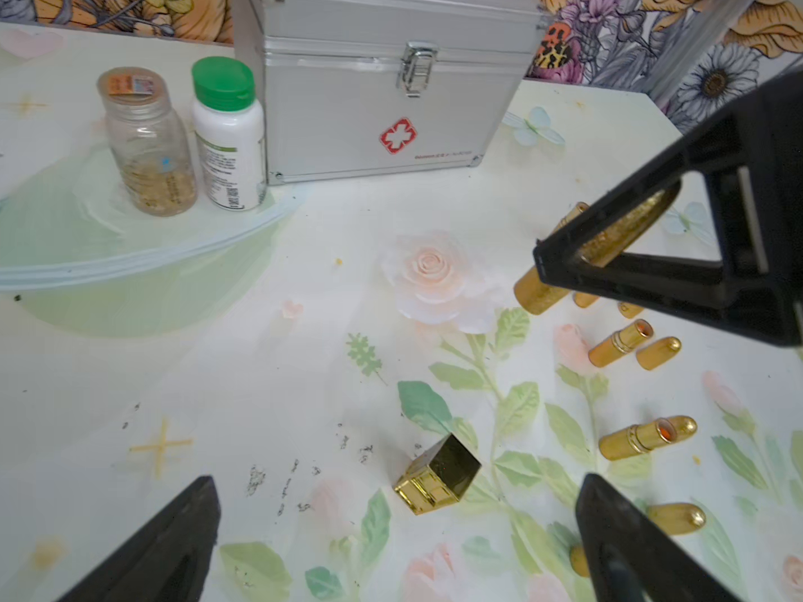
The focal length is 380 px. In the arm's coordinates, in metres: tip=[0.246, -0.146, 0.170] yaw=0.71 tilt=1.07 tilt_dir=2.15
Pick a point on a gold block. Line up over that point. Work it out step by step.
Gold block: pixel (434, 482)
Spot straight below the gripper: (334, 532)
Offset right in the image ≈ 0.044 m
Offset up in the image ≈ 0.019 m
Image right, in the arm's axes = (cos(yaw), sin(yaw)) = (cos(0.71), sin(0.71)) = (0.758, 0.652)
Image up, in the arm's axes = (-sin(yaw), cos(yaw)) = (-0.652, 0.758)
Move = offset right · image right + offset up · image up = 0.044 · (0.758, 0.652) + 0.019 · (-0.652, 0.758) = (0.021, 0.043) m
Goal = tip + move = (0.246, -0.146) + (0.021, 0.043) = (0.267, -0.103) m
Length of the move = √(0.021² + 0.043²) = 0.048 m
Lined up before moving (within 0.02 m)? 0.048 ≥ 0.02, so no
